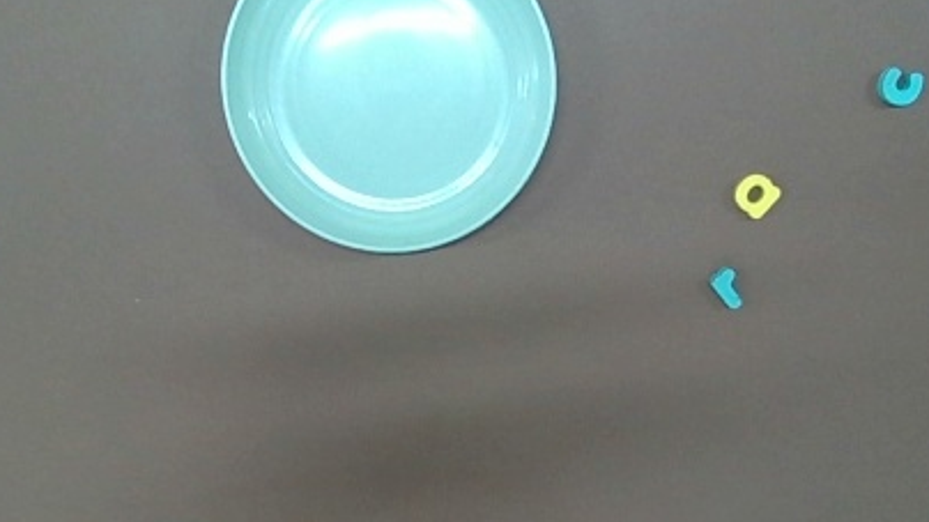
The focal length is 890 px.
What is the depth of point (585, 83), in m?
0.548
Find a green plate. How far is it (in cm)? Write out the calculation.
Position in the image: (389, 56)
Opposite edges: (221, 80), (555, 80)
Apparent span = 555 - 221 = 334 px
Real span ~ 19.6 cm
Distance from the camera = focal length * real span / apparent span = 890 * 19.6 / 334 = 52.2 cm
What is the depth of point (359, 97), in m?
0.541
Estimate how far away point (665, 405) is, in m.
0.594
